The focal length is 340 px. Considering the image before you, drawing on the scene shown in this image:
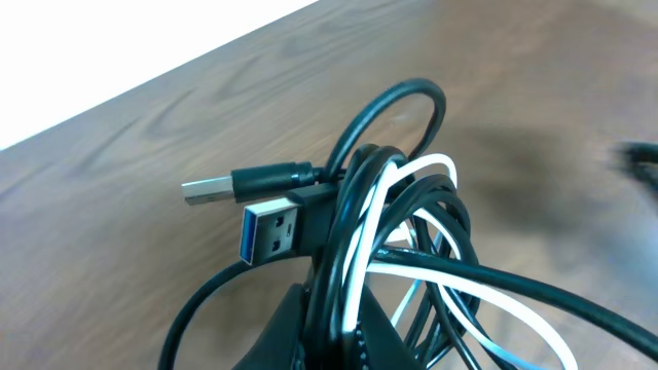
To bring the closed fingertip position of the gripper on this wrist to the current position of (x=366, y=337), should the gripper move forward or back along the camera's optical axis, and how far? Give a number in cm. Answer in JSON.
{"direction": "back", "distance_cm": 2.8}

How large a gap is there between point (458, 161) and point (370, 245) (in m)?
0.377

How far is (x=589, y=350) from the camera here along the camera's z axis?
0.306m

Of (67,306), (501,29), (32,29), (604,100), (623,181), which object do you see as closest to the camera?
(67,306)

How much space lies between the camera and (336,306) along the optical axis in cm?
7.5

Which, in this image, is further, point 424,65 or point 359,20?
point 359,20

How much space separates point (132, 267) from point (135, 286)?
0.069 feet

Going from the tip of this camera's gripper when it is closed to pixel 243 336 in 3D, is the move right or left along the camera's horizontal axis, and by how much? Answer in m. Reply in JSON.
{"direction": "left", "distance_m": 0.080}

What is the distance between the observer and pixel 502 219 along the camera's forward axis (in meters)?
0.380

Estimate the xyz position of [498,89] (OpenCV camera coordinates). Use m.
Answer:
(0.252, -0.144, 0.501)

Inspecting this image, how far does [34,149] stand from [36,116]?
43 mm

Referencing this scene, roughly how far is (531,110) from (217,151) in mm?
442

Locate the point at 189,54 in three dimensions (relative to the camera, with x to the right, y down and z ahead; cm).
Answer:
(-22.0, -20.3, 51.6)

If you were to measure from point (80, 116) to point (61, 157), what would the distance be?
0.071 meters

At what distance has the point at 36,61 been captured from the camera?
0.388m

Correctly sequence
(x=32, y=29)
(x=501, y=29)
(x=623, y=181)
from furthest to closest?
1. (x=501, y=29)
2. (x=623, y=181)
3. (x=32, y=29)

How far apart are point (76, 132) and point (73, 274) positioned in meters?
0.205

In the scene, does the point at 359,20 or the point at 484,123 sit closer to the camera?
the point at 484,123

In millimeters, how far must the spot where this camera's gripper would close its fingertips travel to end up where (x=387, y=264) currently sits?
21

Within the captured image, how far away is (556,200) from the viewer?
0.395 meters

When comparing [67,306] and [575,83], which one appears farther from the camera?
[575,83]

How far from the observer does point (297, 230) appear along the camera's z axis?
0.092 metres

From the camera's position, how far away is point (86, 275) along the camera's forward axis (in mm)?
331

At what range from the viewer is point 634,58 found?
55.6 cm

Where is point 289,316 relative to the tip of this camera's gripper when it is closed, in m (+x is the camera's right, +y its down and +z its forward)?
(-0.008, -0.005, -0.022)

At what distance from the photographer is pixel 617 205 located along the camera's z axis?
1.296ft

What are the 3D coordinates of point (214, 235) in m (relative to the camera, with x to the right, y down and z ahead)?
(-0.126, 0.054, 0.359)
